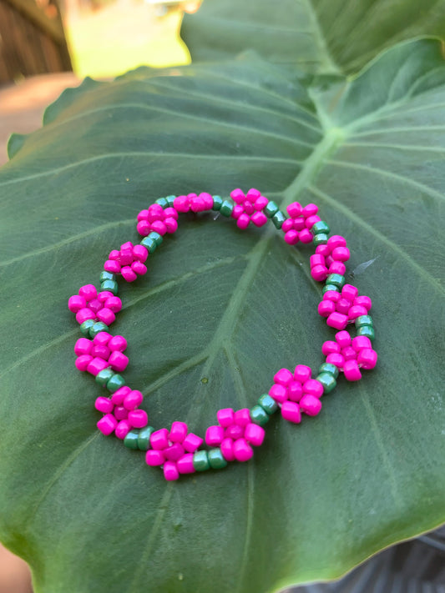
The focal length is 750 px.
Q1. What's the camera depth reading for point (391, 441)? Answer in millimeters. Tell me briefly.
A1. Approximately 124 millimetres.

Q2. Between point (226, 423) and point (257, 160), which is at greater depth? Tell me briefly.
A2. That's point (257, 160).

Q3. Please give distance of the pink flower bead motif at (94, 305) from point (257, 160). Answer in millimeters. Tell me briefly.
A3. 52 millimetres

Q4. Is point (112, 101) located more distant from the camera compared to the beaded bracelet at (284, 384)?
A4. yes

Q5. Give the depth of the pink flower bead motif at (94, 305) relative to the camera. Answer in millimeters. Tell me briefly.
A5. Its depth is about 140 millimetres.

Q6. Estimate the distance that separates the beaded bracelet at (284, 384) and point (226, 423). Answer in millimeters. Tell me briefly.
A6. 12 millimetres or so.

